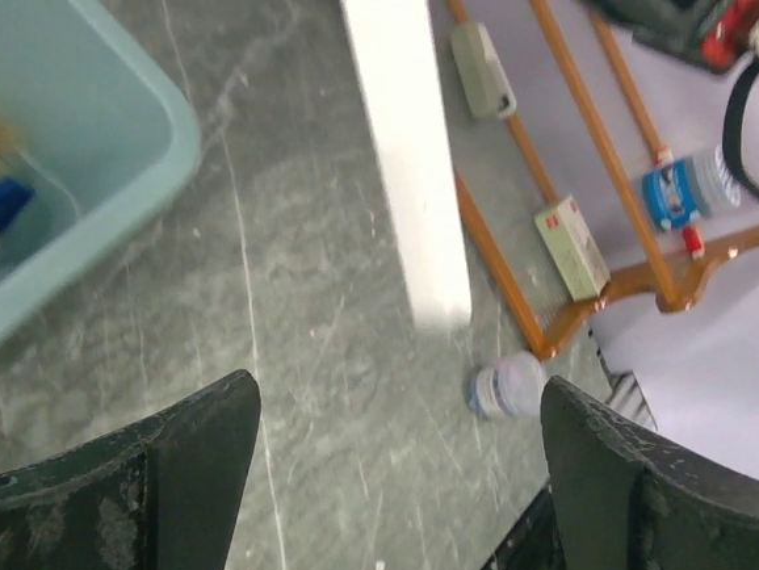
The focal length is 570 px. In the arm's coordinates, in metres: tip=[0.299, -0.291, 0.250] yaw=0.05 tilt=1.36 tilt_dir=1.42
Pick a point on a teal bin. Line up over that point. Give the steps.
Teal bin: pixel (41, 59)
Going straight down, the gripper lands at: (105, 468)
Gap right in the image ≈ -0.090 m
Gap up in the image ≈ 0.147 m
Image right, in the arm's axes = (cos(yaw), sin(yaw)) = (cos(0.05), sin(0.05)) = (0.999, 0.050)
Image up, in the arm's axes = (-sin(yaw), cos(yaw)) = (-0.050, 0.999)
Move = gap right × image right + gap up × image up = -0.090 × (0.999, 0.050) + 0.147 × (-0.050, 0.999) = (-0.097, 0.142) m
Target = tip + move = (0.299, -0.291) + (-0.097, 0.142) = (0.202, -0.149) m
Distance to move = √((-0.097)² + 0.142²) = 0.172 m
Lined up to begin with (within 0.02 m)? 0.172 ≥ 0.02, so no
